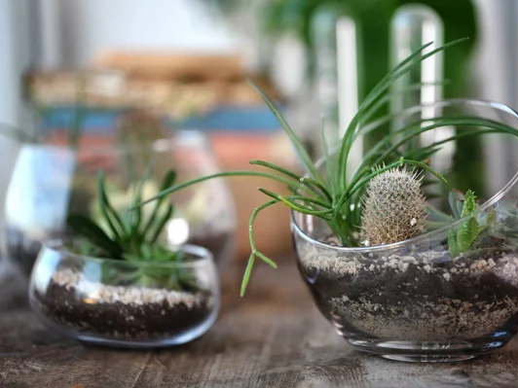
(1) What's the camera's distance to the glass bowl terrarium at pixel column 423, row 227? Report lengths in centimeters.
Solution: Depth: 65.9 cm.
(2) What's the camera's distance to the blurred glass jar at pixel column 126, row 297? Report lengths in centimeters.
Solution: Depth: 73.2 cm.
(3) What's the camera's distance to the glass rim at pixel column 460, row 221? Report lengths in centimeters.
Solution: Depth: 64.0 cm.
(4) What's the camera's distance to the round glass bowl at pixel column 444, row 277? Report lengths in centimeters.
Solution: Depth: 64.7 cm.
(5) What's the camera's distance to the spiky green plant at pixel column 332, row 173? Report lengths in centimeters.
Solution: Depth: 69.3 cm.
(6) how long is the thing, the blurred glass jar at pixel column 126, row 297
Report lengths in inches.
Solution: About 4.8 in.
